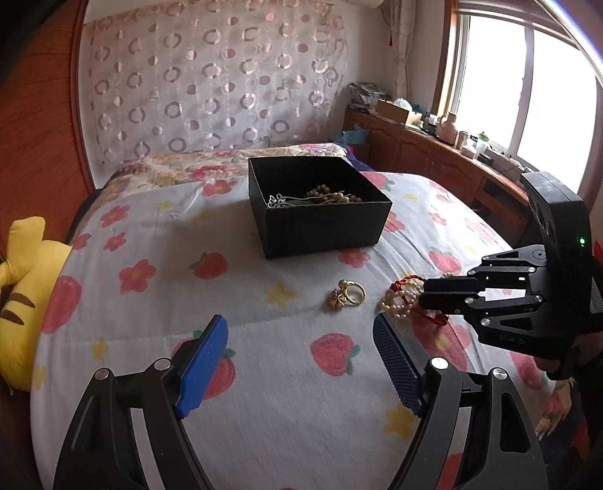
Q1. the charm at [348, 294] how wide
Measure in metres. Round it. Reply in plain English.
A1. To grasp the charm at [348, 294], the gripper must open about 0.02 m.

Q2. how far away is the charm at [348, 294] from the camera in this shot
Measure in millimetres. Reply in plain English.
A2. From the lens, the charm at [348, 294] is about 196 mm away.

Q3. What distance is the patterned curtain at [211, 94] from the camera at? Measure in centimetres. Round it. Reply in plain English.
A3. The z-distance from the camera to the patterned curtain at [211, 94] is 144 cm.

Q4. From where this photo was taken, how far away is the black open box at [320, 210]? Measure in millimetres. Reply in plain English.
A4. The black open box at [320, 210] appears at a camera distance of 196 mm.

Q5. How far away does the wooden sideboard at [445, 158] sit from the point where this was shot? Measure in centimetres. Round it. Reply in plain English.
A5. The z-distance from the camera to the wooden sideboard at [445, 158] is 117 cm.

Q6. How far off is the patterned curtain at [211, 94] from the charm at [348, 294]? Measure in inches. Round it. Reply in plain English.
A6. The distance from the charm at [348, 294] to the patterned curtain at [211, 94] is 78 in.

